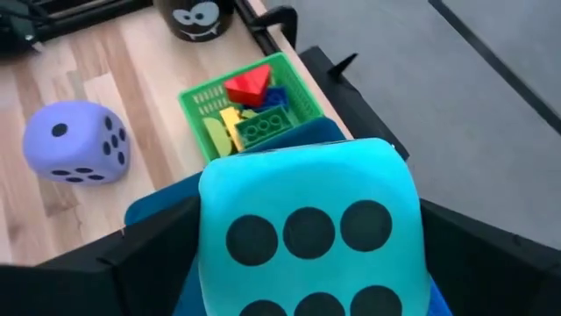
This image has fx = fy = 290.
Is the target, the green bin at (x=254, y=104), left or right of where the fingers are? That's left.
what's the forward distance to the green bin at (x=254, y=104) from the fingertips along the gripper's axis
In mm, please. 284 mm more.
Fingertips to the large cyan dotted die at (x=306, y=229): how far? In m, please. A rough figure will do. It measures 0.02 m.
